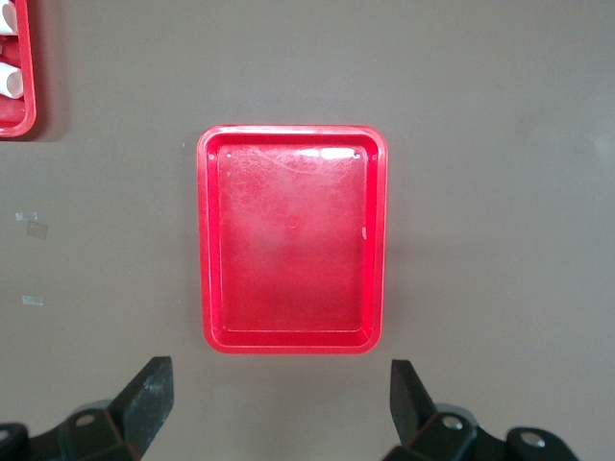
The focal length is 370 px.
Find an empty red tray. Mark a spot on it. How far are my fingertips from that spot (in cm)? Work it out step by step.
Where the fingertips would meet: pixel (285, 367), depth ≈ 16.4 cm
Empty red tray: pixel (290, 237), depth ≈ 55.9 cm
Forward = object depth − fingertip depth = 55.9 − 16.4 = 39.5 cm
Right of the fingertips ≈ -1.8 cm
Down from the fingertips ≈ -5.1 cm
Distance = √(forward² + right² + down²) = √(39.5² + (-1.8)² + (-5.1)²) = 39.9 cm
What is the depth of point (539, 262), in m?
0.566
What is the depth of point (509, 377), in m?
0.594
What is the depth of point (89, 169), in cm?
54.4
